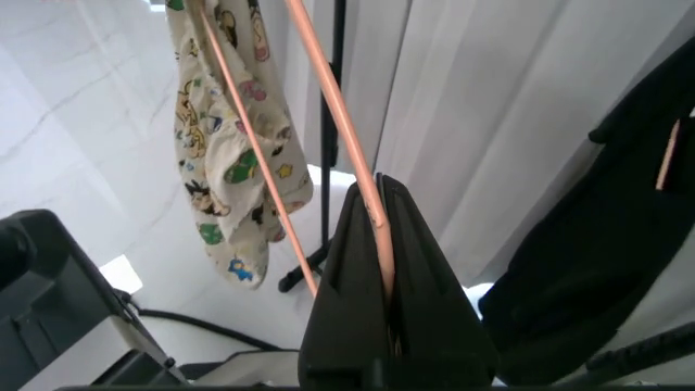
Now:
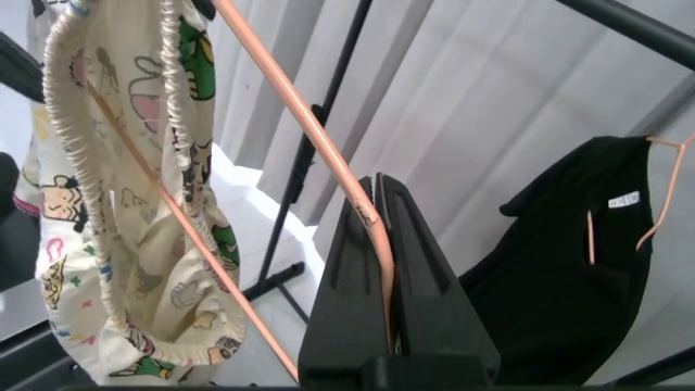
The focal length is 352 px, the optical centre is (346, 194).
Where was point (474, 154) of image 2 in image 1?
[518, 67]
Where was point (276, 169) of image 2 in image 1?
[314, 128]
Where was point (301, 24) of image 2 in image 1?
out of view
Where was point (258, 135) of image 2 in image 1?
[287, 98]
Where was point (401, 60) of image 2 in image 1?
out of view
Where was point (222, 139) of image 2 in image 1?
hidden
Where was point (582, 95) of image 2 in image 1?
out of view
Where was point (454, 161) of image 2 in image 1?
[496, 80]
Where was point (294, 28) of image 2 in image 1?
out of view
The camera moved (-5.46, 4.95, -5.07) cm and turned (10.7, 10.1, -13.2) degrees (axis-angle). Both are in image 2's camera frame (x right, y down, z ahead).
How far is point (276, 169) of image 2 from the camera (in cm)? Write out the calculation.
Match in image 1: (314, 128)
Lens distortion: small
Without the rotation = (314, 128) rotated by (-10.7, -10.1, 13.2) degrees = (260, 180)
Parallax in x = 260 - 276 = -16 px
Pixels from centre = 260 - 346 = -86 px
Depth = (focal length · move right - pixels from centre · move ahead) / parallax = (352 · (-5.46) - (-86) · (-5.07)) / (-16) = (-1921.92 - 436.02) / (-16) = -2357.94 / (-16) = 147.4 cm
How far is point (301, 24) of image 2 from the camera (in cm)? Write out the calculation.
Match in image 1: out of view, so can't triangulate
Depth ≈ 116.2 cm
